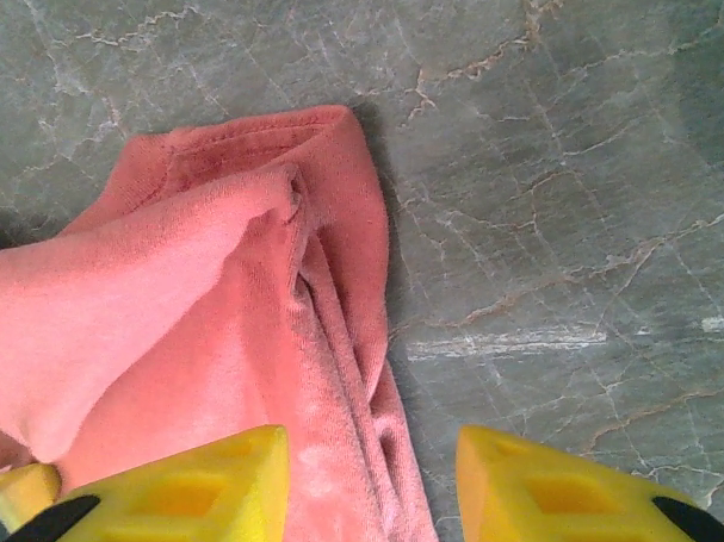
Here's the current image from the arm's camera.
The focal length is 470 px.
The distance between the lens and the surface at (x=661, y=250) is 12.2 centimetres.
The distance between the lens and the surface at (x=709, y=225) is 11.6 centimetres.
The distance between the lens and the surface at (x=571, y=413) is 14.8 centimetres.
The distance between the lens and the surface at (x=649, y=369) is 13.4 centimetres.
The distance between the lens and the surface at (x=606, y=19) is 10.8 centimetres.
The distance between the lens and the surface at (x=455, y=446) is 16.8 centimetres.
